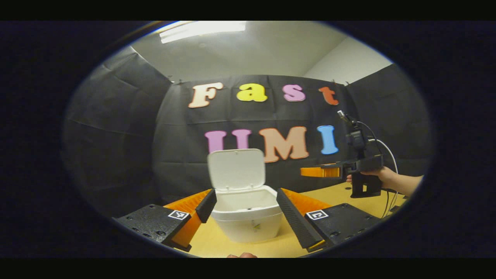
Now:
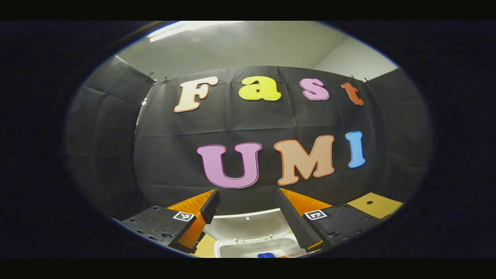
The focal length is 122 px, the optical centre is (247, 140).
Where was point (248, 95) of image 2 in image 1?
[243, 97]
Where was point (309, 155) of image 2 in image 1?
[285, 140]
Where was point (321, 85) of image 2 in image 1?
[300, 89]
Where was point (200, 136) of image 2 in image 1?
[207, 124]
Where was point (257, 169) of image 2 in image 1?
[247, 147]
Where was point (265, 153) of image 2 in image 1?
[253, 136]
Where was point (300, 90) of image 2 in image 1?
[282, 94]
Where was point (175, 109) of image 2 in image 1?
[189, 105]
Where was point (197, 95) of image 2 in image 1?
[206, 96]
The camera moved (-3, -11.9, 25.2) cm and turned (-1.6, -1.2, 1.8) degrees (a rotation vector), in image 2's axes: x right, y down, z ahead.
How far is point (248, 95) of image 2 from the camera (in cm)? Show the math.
Same point in image 1: (243, 97)
Lens distortion: too large to triangulate
Estimated depth ~ 64.0 cm
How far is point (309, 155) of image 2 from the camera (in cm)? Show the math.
Same point in image 1: (285, 140)
Lens distortion: too large to triangulate
Estimated depth ~ 55.9 cm
